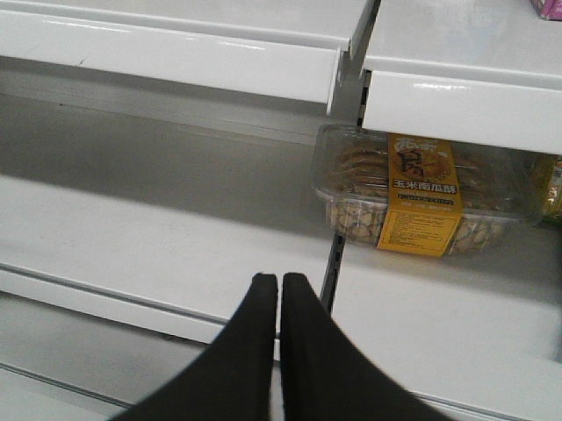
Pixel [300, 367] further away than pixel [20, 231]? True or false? False
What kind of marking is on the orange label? Printed Chinese characters
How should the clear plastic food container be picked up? Grip it gently by its sides and keep it level, so the thin plastic isn't crushed and the food inside doesn't break.
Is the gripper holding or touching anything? No, the dark gripper appears empty and isn't holding anything.
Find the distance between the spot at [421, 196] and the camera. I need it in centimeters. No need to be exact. ~45 cm
